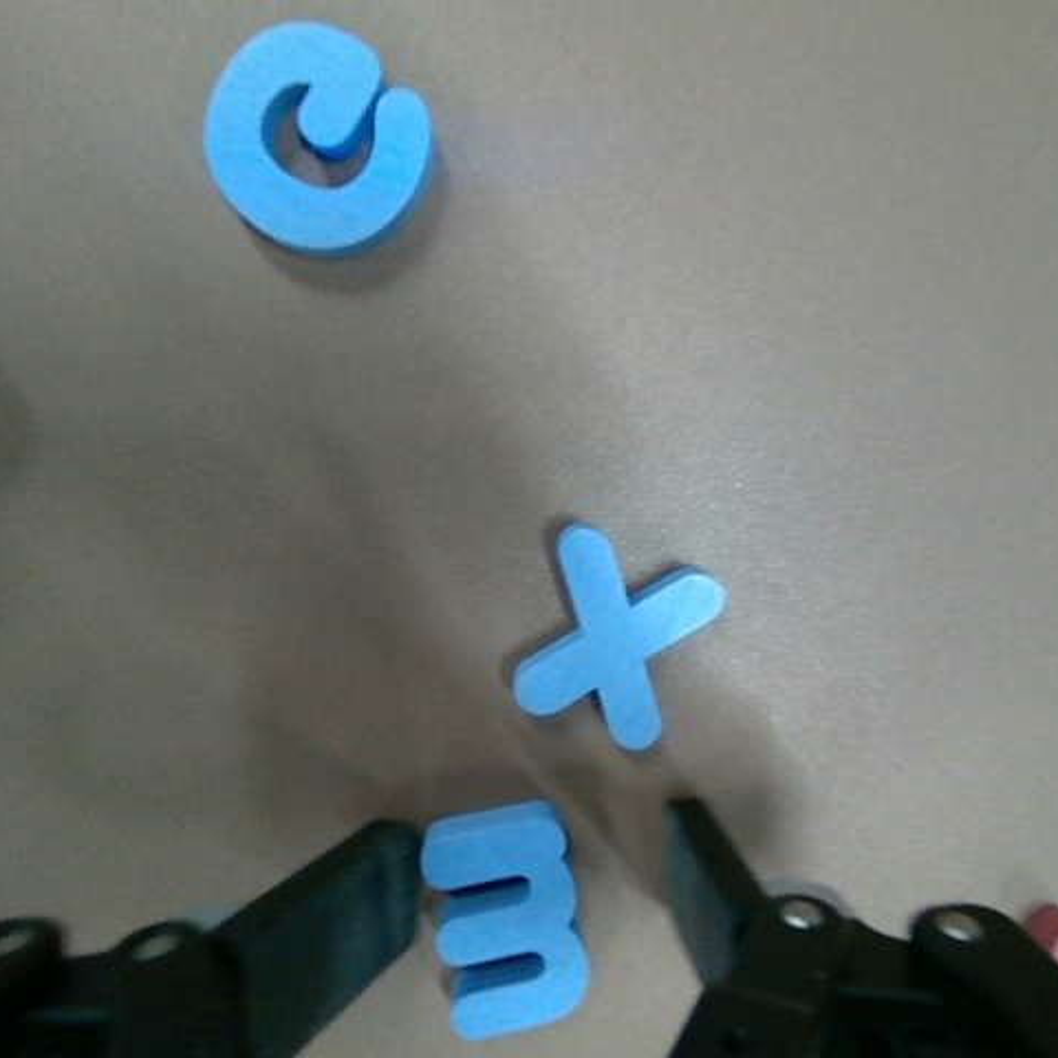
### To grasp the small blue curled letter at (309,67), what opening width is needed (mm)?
32 millimetres

